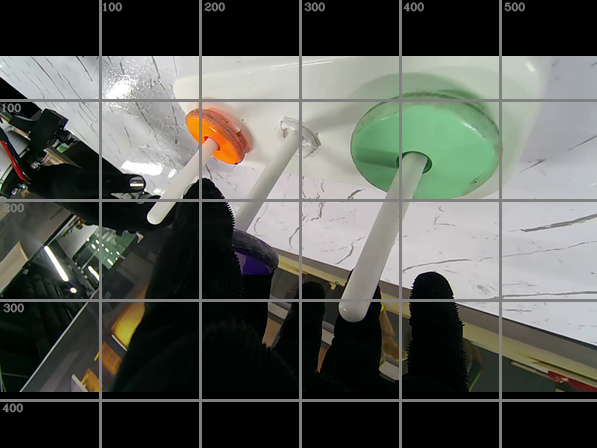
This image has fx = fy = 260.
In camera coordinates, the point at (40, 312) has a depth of 3.821 meters.
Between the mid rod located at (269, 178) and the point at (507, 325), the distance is 0.566 meters.
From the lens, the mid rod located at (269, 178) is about 0.146 meters away.
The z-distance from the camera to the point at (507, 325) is 0.468 meters.
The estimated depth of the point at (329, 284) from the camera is 0.709 meters.
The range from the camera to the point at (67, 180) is 0.281 meters.
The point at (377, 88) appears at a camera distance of 0.107 meters.
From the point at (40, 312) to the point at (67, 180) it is 5.169 meters.
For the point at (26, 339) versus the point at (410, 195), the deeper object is the point at (26, 339).
